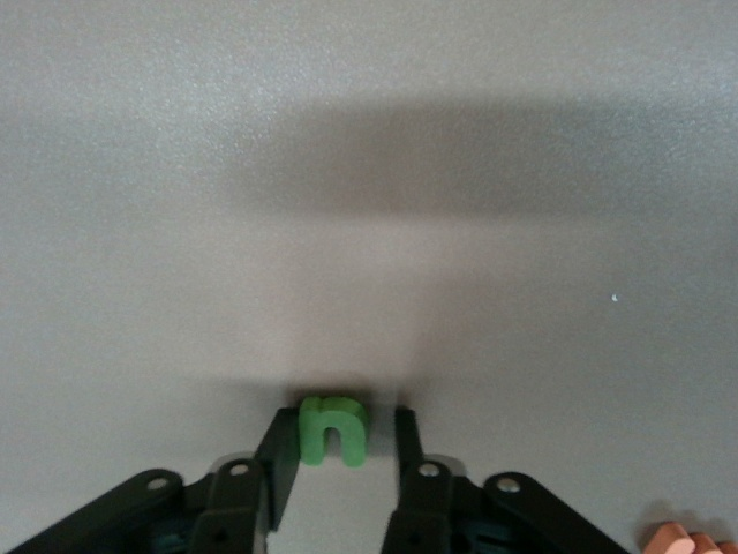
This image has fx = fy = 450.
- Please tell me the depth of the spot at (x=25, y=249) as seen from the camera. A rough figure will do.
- 6 inches
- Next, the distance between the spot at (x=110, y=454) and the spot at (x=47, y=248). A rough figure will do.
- 3 inches
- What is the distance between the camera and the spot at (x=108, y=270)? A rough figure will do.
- 6 inches
